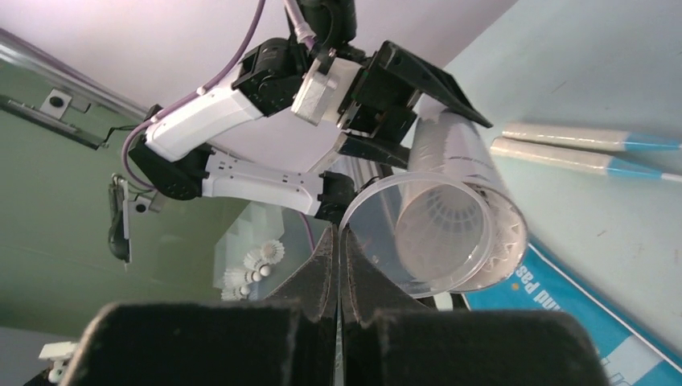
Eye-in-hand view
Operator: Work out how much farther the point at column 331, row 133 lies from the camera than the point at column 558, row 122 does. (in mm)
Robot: 418 mm
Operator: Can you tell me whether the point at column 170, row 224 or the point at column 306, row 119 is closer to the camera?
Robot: The point at column 306, row 119
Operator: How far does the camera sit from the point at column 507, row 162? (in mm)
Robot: 534 mm
